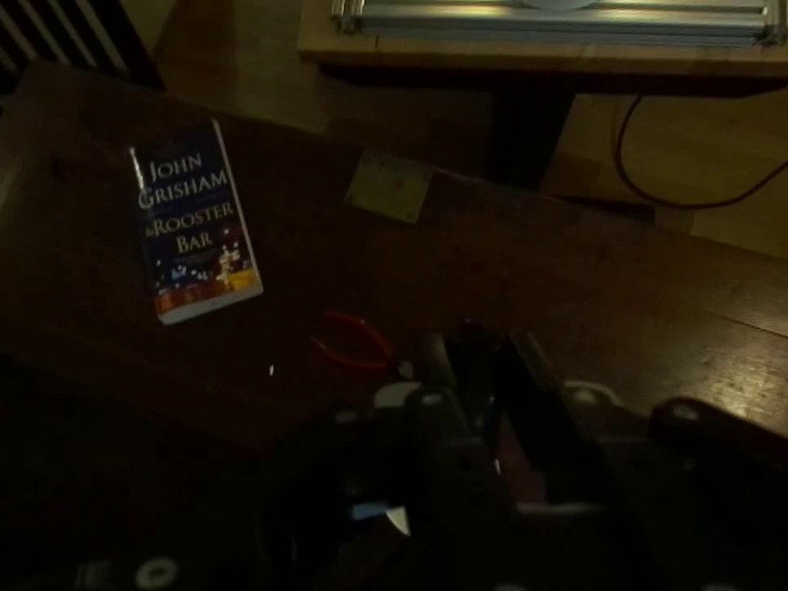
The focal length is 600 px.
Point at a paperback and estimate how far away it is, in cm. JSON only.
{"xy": [194, 218], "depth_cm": 60.6}
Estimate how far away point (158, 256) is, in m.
0.597
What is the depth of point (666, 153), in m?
1.402
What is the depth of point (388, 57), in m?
0.727
